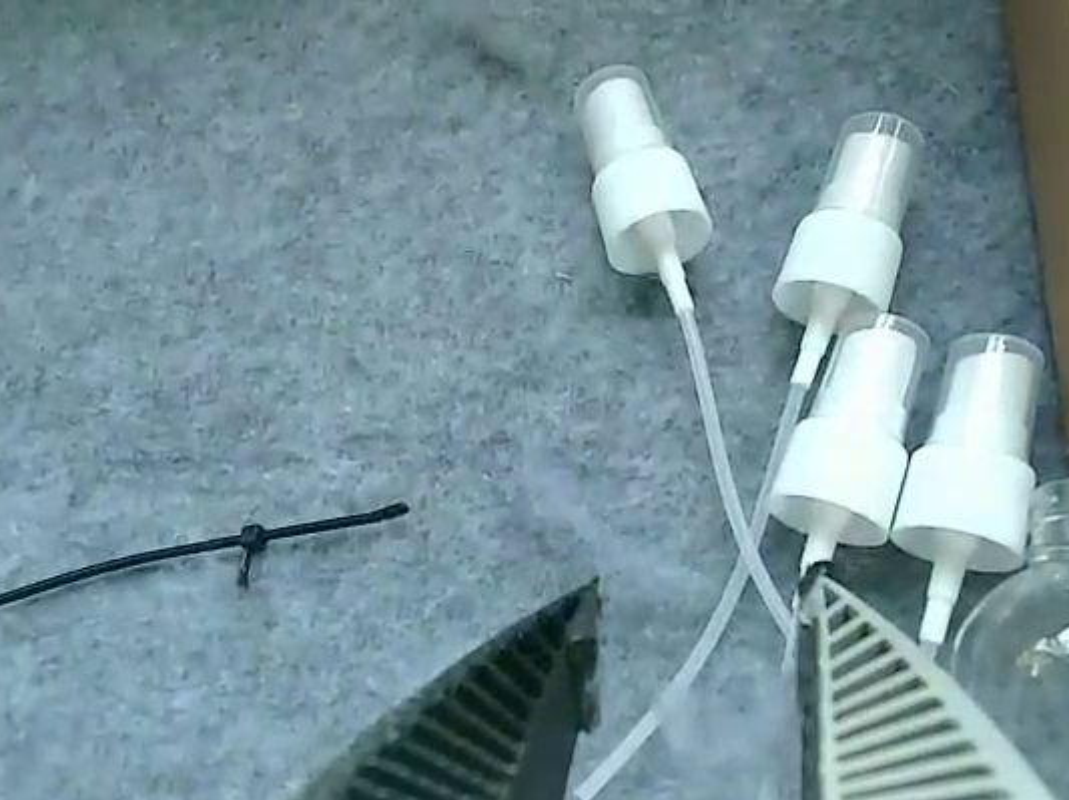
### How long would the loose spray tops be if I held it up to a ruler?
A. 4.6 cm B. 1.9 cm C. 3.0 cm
A. 4.6 cm

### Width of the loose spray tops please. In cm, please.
1.8 cm

